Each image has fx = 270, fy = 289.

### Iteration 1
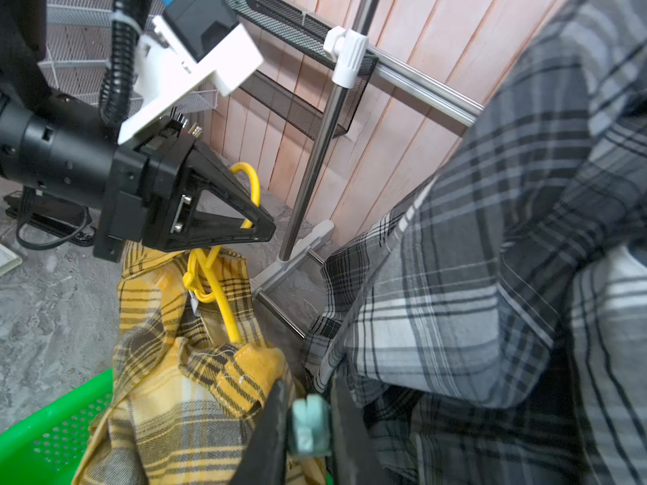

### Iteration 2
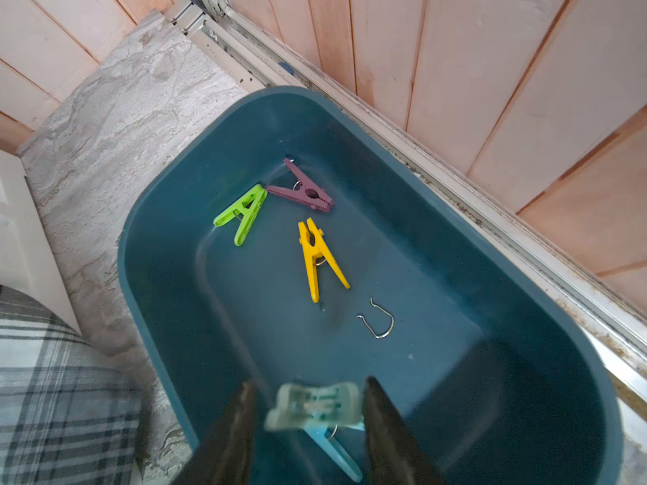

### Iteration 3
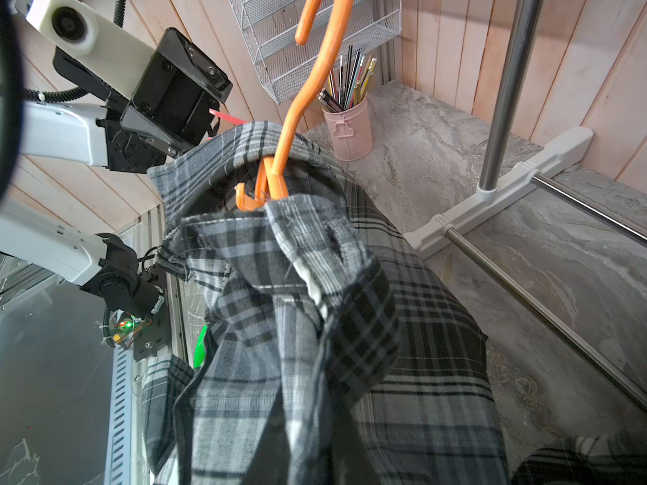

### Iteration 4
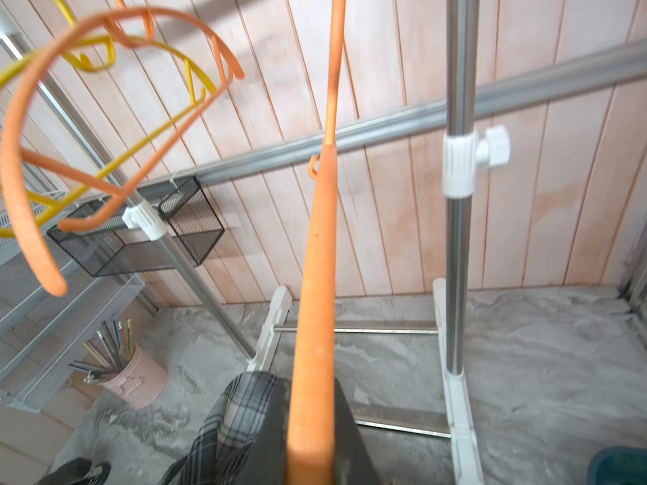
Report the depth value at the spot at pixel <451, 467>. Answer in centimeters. Approximately 39.5 centimeters.
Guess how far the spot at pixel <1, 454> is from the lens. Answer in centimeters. Approximately 56.0 centimeters.
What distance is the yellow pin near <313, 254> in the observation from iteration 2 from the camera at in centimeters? Approximately 19.7 centimeters.
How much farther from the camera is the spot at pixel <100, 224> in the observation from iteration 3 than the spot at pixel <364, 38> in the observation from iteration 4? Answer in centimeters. 32.6 centimeters.
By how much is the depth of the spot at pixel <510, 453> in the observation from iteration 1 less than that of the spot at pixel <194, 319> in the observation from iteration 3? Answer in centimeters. 32.8 centimeters.
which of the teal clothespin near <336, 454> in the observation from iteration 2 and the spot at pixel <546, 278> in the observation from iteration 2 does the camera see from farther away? The spot at pixel <546, 278> in the observation from iteration 2.
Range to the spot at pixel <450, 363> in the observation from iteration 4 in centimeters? Approximately 41.7 centimeters.
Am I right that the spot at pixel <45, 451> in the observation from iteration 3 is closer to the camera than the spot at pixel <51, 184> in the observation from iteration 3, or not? Yes.
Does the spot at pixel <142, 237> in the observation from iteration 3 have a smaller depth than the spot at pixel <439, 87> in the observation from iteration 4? No.
